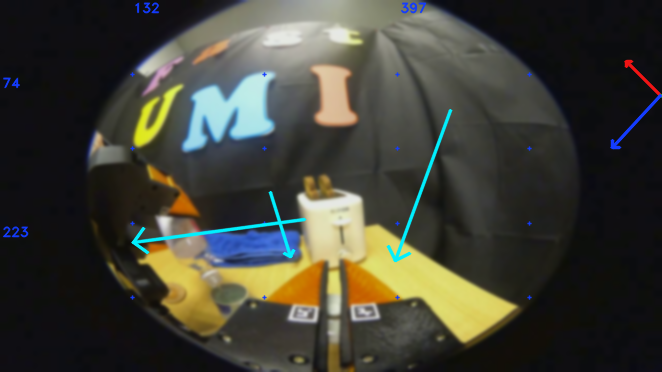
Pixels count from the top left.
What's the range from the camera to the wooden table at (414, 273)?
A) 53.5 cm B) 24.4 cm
B

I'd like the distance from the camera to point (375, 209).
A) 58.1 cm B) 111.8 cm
A

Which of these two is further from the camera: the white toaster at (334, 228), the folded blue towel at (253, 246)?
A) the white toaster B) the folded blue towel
B

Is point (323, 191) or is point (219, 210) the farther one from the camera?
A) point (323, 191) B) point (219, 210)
B

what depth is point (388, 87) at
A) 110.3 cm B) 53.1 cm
B

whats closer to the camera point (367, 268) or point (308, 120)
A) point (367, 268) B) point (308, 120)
A

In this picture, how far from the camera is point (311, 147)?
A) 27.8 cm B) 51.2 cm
B

